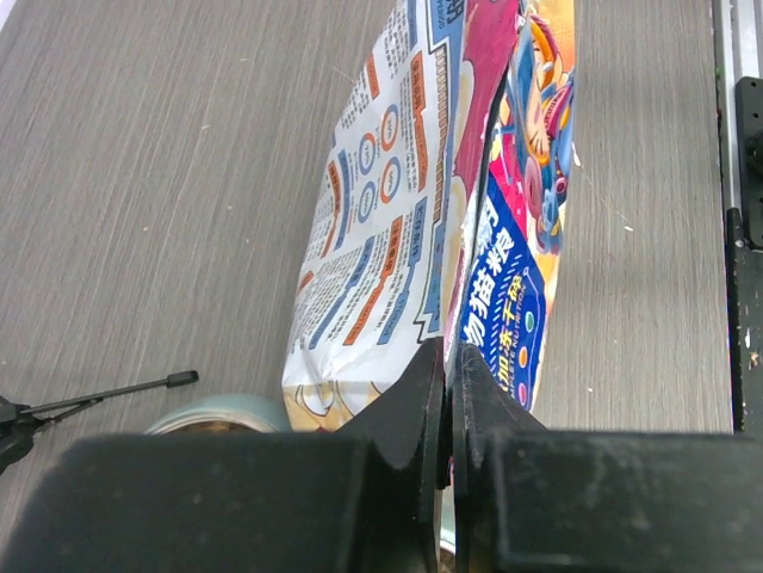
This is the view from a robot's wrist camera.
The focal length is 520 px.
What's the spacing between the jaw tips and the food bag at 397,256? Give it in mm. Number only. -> 94
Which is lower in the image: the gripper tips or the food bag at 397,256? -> the gripper tips
